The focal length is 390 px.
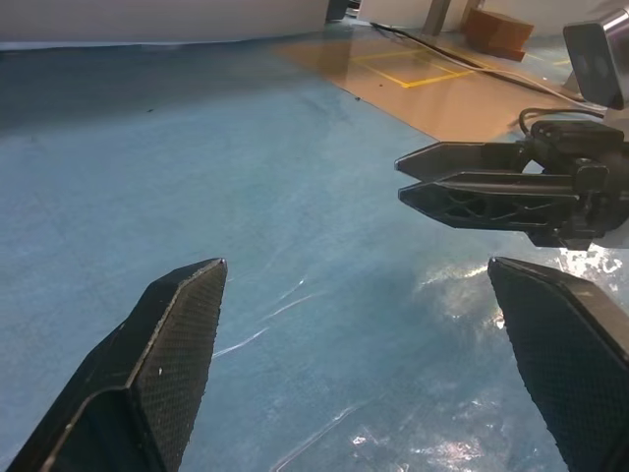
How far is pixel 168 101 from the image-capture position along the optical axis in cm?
40.7

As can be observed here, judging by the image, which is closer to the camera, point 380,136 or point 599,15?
point 599,15

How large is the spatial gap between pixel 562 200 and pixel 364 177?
18.7cm

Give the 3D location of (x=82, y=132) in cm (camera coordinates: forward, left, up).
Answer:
(33.3, 20.3, 9.3)

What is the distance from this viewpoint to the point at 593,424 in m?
0.066

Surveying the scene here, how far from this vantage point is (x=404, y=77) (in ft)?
1.948

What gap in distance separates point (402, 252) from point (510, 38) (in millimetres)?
740

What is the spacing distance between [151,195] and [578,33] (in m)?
0.272

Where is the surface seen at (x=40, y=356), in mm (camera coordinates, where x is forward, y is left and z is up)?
(176, 126, -54)

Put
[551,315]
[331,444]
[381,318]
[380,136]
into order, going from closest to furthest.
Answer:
[551,315] < [331,444] < [381,318] < [380,136]

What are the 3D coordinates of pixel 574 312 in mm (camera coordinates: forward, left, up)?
(70, -47, -13)

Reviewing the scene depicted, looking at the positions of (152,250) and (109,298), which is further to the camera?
(152,250)

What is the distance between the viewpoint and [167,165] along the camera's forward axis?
1.027 feet

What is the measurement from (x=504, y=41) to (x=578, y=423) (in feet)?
2.978

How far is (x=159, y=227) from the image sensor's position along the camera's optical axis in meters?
0.255

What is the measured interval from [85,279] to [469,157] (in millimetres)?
232

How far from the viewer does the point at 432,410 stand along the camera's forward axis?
18.6 centimetres

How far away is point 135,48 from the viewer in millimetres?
521

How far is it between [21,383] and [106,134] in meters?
0.237

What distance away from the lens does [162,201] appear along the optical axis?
276 millimetres

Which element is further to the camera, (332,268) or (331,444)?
(332,268)

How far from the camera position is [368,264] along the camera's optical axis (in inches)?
10.16

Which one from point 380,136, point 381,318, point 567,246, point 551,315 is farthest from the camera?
point 380,136
